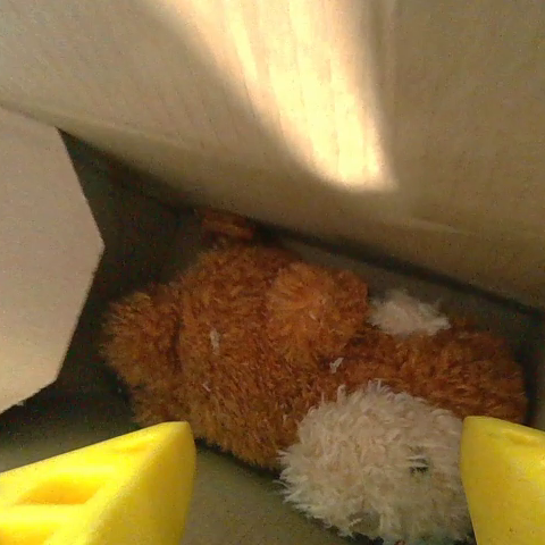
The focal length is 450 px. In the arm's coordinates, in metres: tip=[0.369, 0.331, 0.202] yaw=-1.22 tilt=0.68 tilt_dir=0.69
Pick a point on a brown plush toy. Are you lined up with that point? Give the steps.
Brown plush toy: pixel (299, 352)
Where the gripper would land, going straight down: (376, 407)
Offset right in the image ≈ -0.028 m
Offset up in the image ≈ 0.020 m
Image right, in the arm's axes = (cos(yaw), sin(yaw)) = (cos(-1.22), sin(-1.22)) = (0.344, -0.939)
Image up, in the arm's axes = (-sin(yaw), cos(yaw)) = (0.939, 0.344)
Move = offset right * image right + offset up * image up = -0.028 * (0.344, -0.939) + 0.020 * (0.939, 0.344) = (0.009, 0.033) m
New position = tip + move = (0.369, 0.331) + (0.009, 0.033) = (0.378, 0.364) m
Distance to move = sqrt(0.009^2 + 0.033^2) = 0.034 m
Lined up (within 0.02 m)? 0.034 >= 0.02, so no
